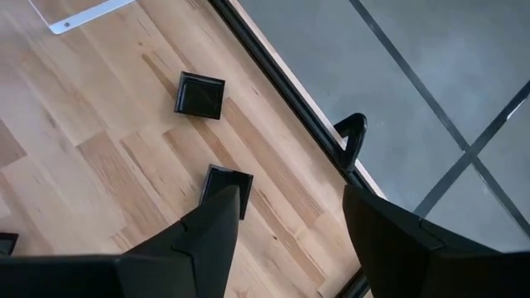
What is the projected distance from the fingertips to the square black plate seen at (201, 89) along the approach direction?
Approx. 0.292 m.
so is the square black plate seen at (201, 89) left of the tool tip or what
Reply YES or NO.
YES.
